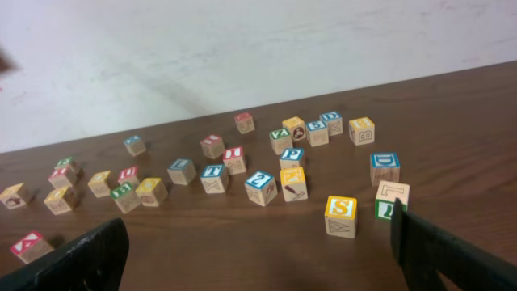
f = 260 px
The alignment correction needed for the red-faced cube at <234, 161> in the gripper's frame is 3.4 cm left and 11.8 cm down.
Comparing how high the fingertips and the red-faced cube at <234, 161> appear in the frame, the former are lower.
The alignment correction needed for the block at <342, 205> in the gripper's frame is 8.9 cm right and 10.0 cm down.
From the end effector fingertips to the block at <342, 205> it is 20.2 cm.
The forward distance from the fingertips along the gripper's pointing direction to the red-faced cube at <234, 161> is 28.3 cm.
